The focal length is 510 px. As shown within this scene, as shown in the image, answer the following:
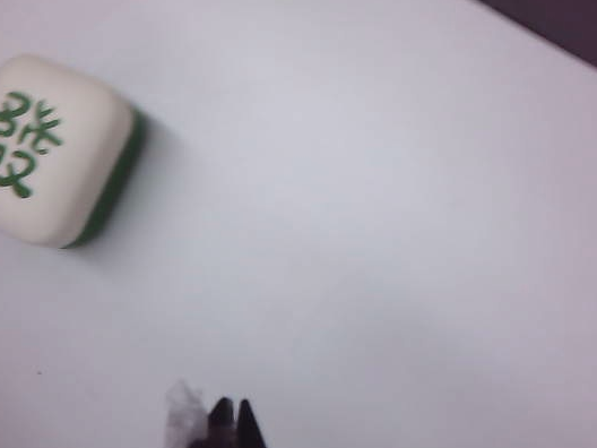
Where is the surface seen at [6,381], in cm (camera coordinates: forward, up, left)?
(34.9, -10.8, 20.0)

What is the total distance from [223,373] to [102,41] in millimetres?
252

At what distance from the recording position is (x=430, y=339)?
12.73 inches

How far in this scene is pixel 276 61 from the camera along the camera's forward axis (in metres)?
0.353

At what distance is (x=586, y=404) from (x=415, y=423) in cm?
9.9

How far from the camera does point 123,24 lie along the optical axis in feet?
1.214

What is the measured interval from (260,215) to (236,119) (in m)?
0.070

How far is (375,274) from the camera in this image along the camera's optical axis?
13.05 inches

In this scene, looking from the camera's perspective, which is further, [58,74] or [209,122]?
[209,122]

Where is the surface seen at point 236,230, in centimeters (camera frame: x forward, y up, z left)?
(34.4, -0.4, 4.1)

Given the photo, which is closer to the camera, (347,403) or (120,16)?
(347,403)

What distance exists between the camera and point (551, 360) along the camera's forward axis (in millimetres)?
315

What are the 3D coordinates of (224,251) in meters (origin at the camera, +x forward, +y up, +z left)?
(0.344, -0.019, 0.050)

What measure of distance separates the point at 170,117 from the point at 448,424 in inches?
10.59

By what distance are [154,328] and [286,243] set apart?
0.105 m

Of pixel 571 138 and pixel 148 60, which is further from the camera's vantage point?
pixel 148 60

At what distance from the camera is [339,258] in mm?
335

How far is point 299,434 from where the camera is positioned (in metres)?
0.324

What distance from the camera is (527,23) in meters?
0.334

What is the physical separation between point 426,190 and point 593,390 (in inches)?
5.93

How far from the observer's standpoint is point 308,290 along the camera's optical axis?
335 millimetres
